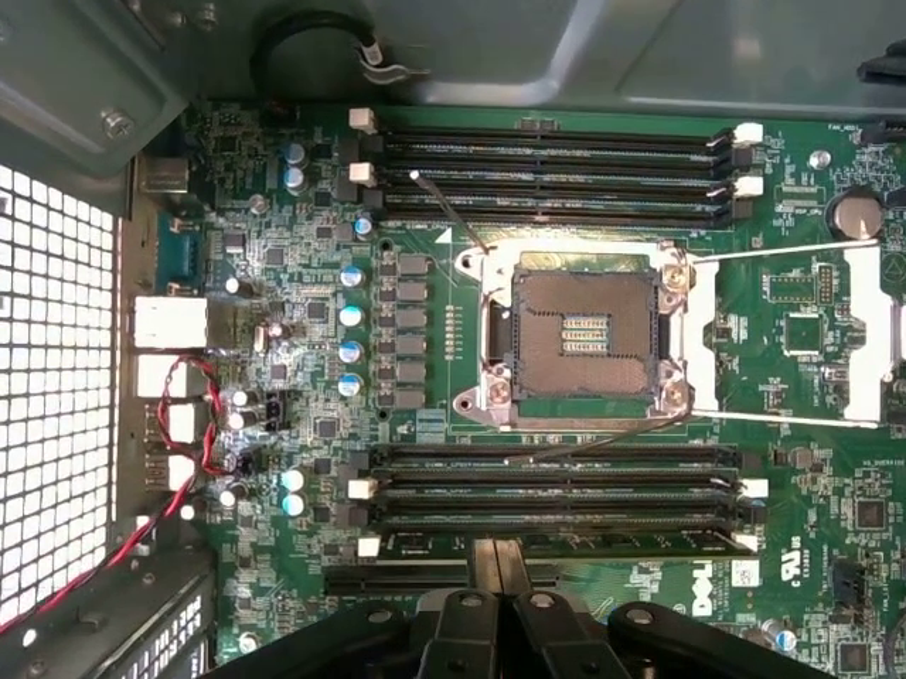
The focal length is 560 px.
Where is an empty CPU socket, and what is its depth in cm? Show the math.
Location: (579, 335)
Edges: (515, 335), (658, 332)
Span in pixels = √((658 - 515)² + (335 - 332)²) = 143 px
True span ≈ 5.8 cm
Distance from the camera = focal length · true span / span in pixels = 560 · 5.8 / 143 = 22.7 cm
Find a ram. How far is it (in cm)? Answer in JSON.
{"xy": [623, 541], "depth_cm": 20.8}
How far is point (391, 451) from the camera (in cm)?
21.6
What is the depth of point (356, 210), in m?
0.222
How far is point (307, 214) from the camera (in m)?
0.221
